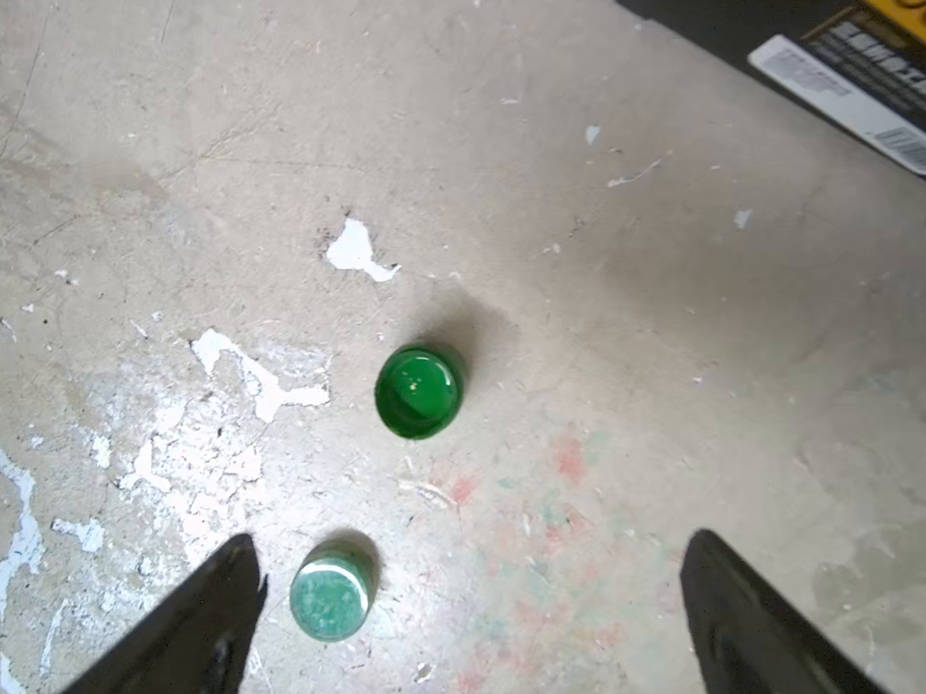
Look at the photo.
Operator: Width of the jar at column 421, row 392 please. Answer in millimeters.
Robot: 32 millimeters
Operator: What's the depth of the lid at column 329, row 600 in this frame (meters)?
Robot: 0.192 meters
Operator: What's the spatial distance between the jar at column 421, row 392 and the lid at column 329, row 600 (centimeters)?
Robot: 9.2 centimeters
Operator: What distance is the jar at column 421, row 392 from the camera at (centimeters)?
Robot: 17.5 centimeters
